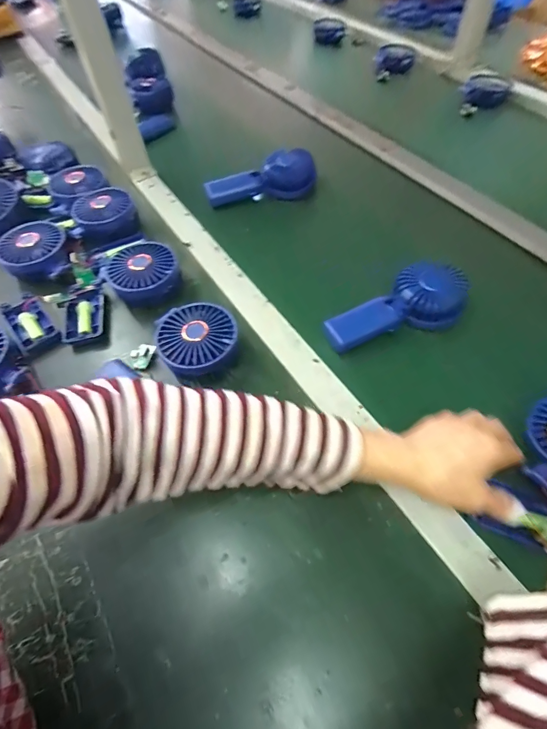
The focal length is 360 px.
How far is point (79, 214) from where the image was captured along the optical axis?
524mm

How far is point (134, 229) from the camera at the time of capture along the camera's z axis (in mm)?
527

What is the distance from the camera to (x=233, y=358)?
0.415 metres

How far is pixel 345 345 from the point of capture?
43.0 cm

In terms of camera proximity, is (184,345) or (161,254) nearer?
(184,345)

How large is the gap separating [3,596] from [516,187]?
1.374 m

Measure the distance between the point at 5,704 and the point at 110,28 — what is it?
1419 millimetres

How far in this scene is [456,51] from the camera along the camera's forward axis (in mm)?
817

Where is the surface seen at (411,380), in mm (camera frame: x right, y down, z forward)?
(255, 30, 665)

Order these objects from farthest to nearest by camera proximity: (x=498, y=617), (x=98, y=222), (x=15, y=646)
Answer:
(x=98, y=222), (x=15, y=646), (x=498, y=617)

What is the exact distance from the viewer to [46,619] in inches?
11.47

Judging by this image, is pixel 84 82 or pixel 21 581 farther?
pixel 84 82

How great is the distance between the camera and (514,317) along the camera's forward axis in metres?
0.566

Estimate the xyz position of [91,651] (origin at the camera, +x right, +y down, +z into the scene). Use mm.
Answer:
(-142, 223, 280)

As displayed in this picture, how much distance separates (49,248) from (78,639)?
1.465 ft

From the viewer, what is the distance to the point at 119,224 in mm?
521

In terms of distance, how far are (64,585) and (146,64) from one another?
0.958 m

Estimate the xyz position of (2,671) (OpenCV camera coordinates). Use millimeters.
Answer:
(-169, 191, 224)

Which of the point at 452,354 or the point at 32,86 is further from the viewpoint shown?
the point at 32,86

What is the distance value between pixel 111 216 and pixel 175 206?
0.109m

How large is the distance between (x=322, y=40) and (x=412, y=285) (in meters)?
0.943

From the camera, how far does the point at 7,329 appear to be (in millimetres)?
425

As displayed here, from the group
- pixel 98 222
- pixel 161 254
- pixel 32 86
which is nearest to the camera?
pixel 161 254
